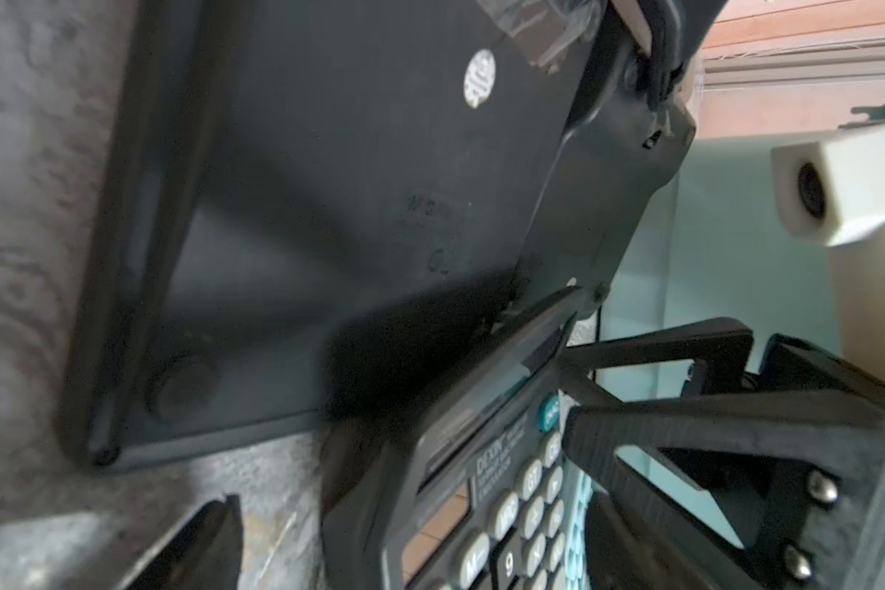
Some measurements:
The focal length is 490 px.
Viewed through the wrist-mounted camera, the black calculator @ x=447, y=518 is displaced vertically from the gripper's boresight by 2.9 cm down.
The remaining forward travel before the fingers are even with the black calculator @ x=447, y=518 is 1.9 cm.
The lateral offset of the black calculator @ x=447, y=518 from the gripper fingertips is 0.9 cm right.
